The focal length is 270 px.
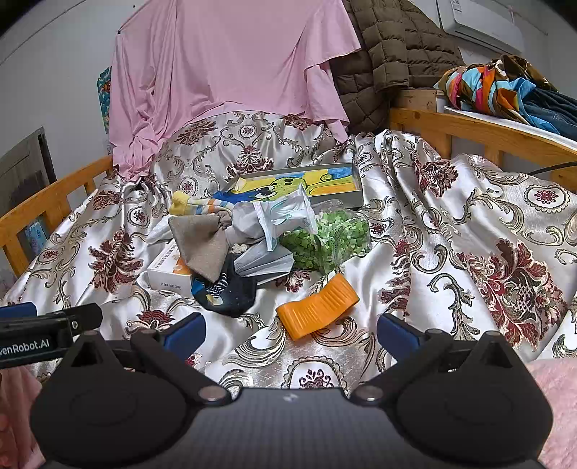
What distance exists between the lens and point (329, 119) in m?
0.894

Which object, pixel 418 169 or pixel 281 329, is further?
pixel 418 169

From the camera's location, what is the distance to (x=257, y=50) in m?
0.992

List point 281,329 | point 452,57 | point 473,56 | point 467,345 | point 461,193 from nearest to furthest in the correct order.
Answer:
1. point 467,345
2. point 281,329
3. point 461,193
4. point 452,57
5. point 473,56

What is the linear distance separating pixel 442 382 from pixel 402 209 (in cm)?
48.2

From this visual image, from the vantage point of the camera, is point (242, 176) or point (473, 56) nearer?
point (242, 176)

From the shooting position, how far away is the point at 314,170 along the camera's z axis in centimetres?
75.5

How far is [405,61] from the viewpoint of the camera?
650 millimetres

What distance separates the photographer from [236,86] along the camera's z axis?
104.4cm

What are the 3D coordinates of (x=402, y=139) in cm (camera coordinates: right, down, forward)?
(30.3, -30.9, 64.7)

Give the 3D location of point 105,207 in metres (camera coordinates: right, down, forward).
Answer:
(-0.455, -0.107, 0.533)

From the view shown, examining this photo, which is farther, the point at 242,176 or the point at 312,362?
the point at 242,176

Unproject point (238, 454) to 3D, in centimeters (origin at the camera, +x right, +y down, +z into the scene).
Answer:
(-1.0, 3.7, 3.7)

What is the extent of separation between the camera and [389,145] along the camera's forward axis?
0.677 meters

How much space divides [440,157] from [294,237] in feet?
1.647

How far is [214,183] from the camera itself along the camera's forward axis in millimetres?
748

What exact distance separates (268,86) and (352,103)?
0.454 m

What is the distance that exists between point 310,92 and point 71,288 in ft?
3.160

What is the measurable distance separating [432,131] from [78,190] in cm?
113.4

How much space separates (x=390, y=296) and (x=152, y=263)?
13.29 inches

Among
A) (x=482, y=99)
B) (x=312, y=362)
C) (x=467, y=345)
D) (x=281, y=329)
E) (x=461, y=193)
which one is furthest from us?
(x=482, y=99)

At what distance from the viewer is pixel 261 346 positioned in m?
0.273

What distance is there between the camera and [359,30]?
0.714m
